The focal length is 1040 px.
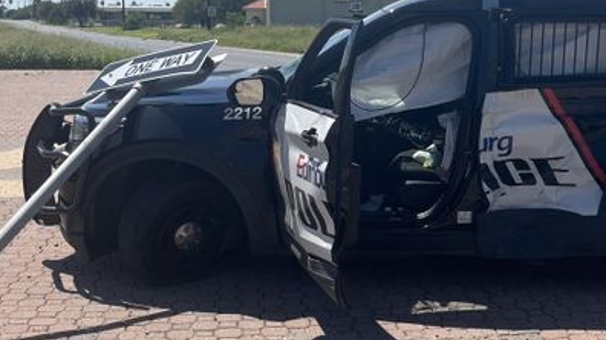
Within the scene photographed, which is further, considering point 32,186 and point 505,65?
point 32,186

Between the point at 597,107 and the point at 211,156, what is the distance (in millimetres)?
2162

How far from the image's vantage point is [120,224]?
6157 mm

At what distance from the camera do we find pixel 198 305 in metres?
5.89

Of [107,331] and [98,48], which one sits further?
[98,48]

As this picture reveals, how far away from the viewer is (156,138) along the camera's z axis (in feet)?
19.6

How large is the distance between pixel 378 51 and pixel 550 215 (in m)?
1.34

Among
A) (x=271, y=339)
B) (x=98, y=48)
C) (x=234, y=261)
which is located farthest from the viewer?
(x=98, y=48)

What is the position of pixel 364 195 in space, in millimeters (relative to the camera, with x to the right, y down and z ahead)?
(360, 147, 6043)

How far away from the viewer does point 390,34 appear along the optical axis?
586cm

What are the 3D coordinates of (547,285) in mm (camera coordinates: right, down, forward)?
(1442, 685, 6069)

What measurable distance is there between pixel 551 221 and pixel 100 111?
2.72 metres

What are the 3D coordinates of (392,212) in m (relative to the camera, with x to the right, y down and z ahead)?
(0.50, 0.24, 5.82)

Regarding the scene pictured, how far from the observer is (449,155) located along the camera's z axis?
5714 millimetres

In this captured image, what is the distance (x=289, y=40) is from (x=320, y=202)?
5665 cm

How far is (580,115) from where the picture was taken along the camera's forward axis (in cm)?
555

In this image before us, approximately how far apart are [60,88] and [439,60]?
20240 mm

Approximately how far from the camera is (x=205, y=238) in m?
6.11

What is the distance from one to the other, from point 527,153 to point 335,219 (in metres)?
1.37

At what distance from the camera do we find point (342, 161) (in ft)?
15.5

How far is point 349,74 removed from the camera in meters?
4.91

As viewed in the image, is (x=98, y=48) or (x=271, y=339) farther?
(x=98, y=48)

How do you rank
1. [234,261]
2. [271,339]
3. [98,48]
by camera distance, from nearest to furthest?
[271,339], [234,261], [98,48]
